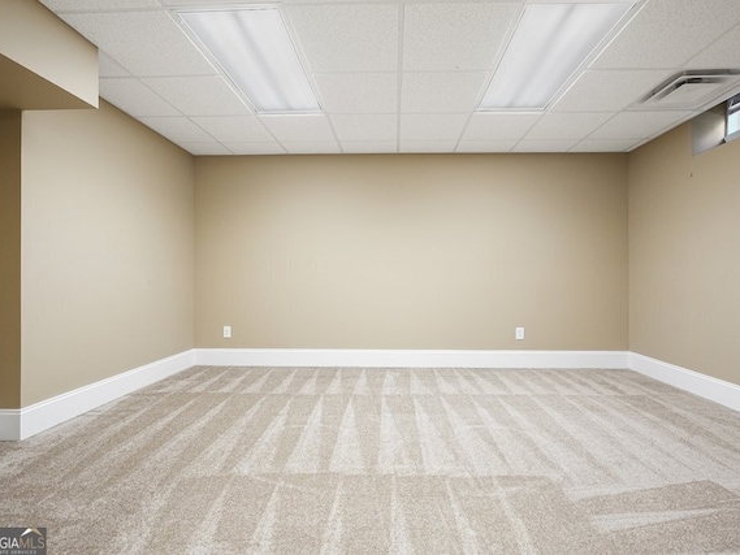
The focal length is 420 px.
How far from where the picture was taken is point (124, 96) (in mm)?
3474

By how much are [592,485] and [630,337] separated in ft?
11.4

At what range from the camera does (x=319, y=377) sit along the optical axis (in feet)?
14.8

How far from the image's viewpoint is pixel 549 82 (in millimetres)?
3275

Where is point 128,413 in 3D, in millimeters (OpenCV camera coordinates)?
(-1883, 1066, 3287)

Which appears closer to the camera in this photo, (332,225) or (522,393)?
(522,393)

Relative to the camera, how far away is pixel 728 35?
2.47m

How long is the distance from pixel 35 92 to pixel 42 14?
445 millimetres

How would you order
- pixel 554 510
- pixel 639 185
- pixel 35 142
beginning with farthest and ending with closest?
1. pixel 639 185
2. pixel 35 142
3. pixel 554 510

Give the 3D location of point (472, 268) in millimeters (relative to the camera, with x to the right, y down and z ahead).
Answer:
(1262, -111, 5061)

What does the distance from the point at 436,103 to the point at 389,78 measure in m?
0.60

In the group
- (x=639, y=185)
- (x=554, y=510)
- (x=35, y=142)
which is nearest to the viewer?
(x=554, y=510)

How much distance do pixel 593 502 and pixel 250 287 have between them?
13.9 feet

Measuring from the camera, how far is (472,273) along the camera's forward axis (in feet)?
16.6

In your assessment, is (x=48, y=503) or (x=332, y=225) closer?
(x=48, y=503)

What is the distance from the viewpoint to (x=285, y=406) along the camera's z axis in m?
3.48

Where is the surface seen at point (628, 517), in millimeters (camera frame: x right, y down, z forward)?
(1145, 1064, 1809)

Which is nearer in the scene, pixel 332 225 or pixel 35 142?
pixel 35 142

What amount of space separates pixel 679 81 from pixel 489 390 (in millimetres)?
2948

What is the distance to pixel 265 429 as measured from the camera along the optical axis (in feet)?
9.59

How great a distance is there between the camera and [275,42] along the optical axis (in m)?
2.75

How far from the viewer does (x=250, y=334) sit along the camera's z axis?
517 centimetres

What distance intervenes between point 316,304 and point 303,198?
1328 millimetres
